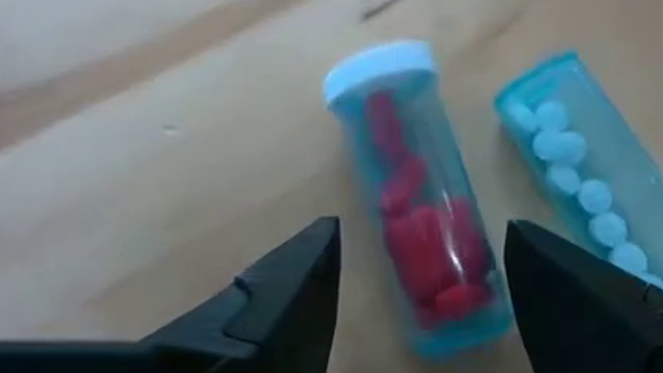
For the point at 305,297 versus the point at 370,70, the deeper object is the point at 370,70.
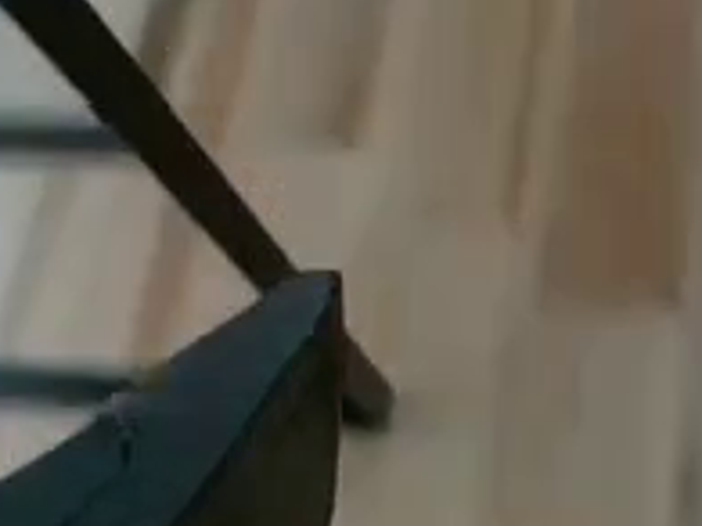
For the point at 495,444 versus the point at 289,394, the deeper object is the point at 495,444.
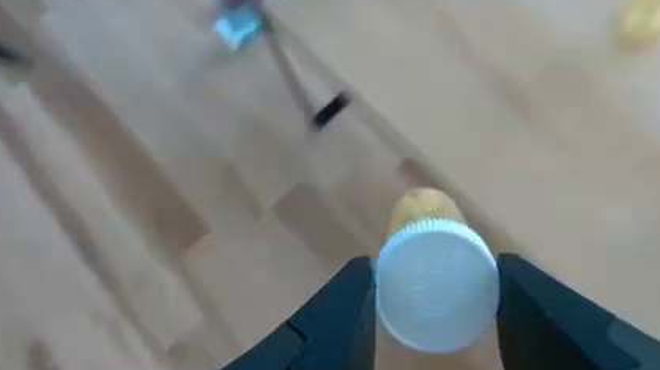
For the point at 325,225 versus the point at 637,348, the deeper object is the point at 325,225.
